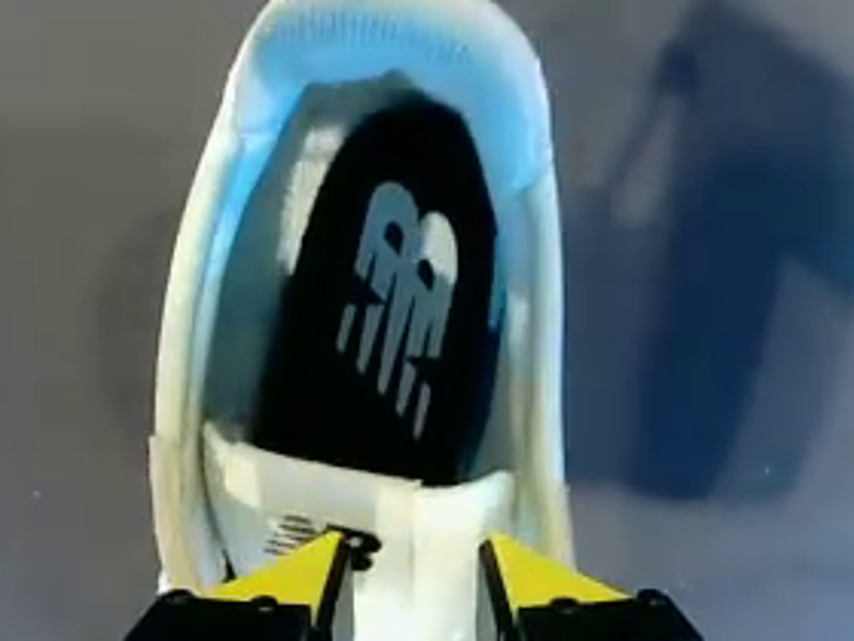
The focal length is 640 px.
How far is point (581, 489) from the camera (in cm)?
21.1
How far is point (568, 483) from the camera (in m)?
0.21
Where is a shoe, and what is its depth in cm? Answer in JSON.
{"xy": [364, 297], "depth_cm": 15.5}
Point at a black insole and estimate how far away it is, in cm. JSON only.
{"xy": [379, 376], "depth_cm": 15.5}
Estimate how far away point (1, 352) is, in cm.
18.5
